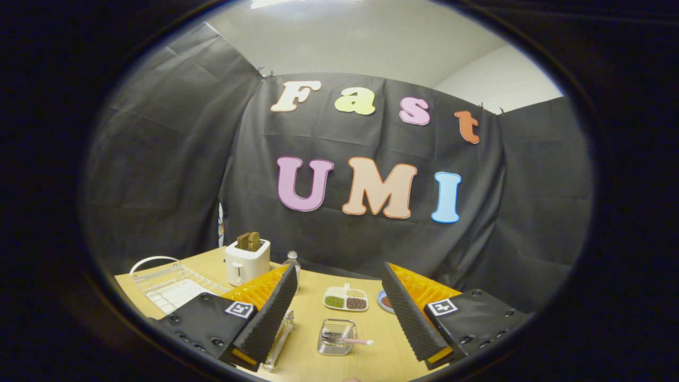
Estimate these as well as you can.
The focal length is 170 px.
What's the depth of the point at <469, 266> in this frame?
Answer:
0.726m.
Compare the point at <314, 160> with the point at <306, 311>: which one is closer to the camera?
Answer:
The point at <306, 311>.
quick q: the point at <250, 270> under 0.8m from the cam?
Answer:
Yes.
